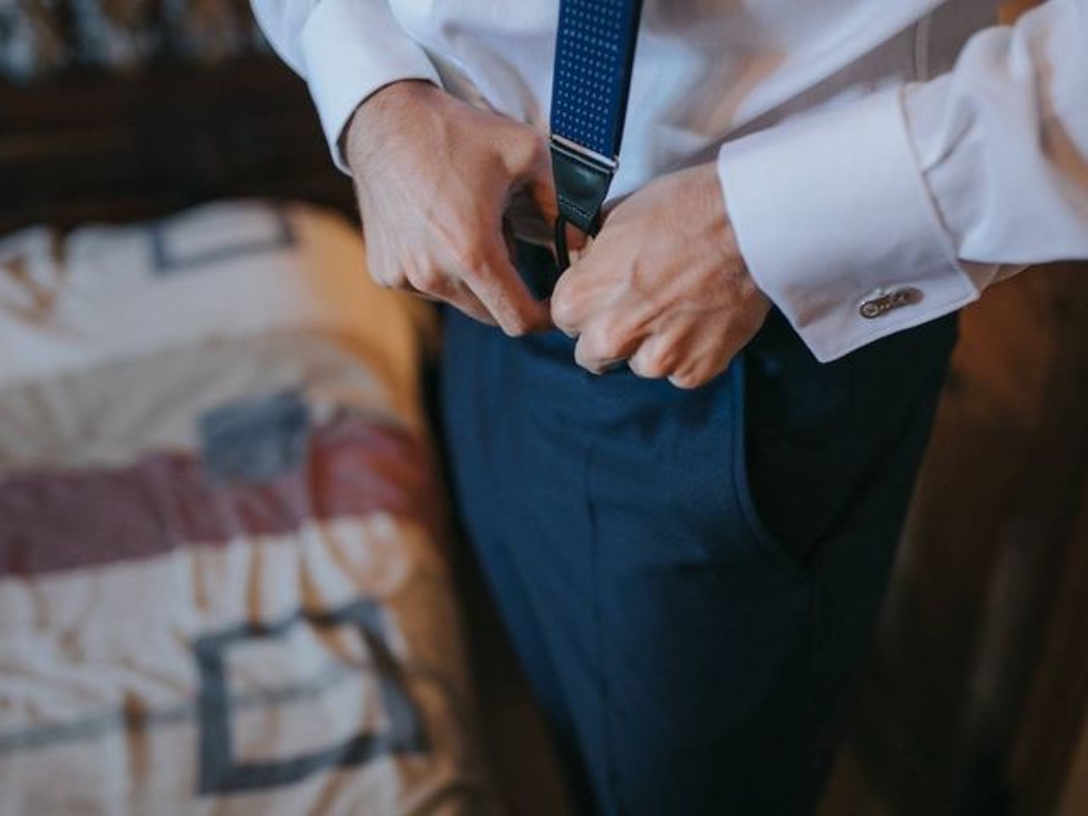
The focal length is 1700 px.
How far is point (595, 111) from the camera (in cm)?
74.7
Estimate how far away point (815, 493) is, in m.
0.851
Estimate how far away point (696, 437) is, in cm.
82.4
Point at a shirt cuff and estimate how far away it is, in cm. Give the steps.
Position in the image: (844, 226)
Edges: (779, 128), (908, 325)
Size in pixels = sqrt((908 - 779)**2 + (325 - 128)**2) = 235 px
Real size ~ 10.0 cm
Distance from the camera = focal length * real size / size in pixels = 1700 * 10.0 / 235 = 72.3 cm
